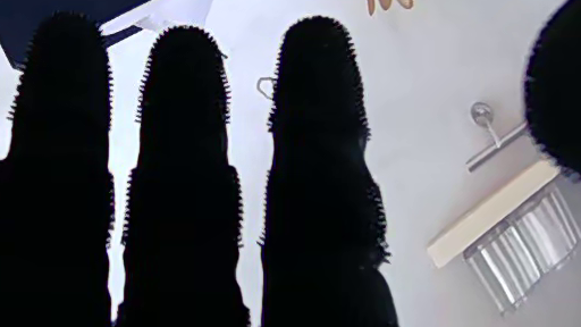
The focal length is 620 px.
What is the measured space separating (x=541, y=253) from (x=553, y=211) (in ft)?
0.180

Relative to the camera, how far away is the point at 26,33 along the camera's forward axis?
22.4 centimetres

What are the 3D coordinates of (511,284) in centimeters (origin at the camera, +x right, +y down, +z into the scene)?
(24.9, 13.5, 80.4)

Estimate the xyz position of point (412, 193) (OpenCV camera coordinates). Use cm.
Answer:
(13.3, 3.1, 75.0)

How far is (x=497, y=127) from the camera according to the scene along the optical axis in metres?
0.815

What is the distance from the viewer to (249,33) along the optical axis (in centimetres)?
67.3

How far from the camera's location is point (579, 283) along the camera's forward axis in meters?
0.855

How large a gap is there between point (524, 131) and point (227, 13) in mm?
409

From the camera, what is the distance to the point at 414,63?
766mm

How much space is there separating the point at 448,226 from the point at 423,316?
0.104 meters

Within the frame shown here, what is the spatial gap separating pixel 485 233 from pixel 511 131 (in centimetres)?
13.3

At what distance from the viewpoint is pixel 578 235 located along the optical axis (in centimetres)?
86.0

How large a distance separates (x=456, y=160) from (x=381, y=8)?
7.84 inches

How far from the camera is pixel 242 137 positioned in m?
0.662

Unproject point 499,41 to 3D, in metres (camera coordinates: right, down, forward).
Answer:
(0.259, -0.157, 0.830)

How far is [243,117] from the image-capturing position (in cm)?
66.4

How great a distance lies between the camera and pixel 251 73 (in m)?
0.672

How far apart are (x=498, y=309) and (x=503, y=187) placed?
140 millimetres
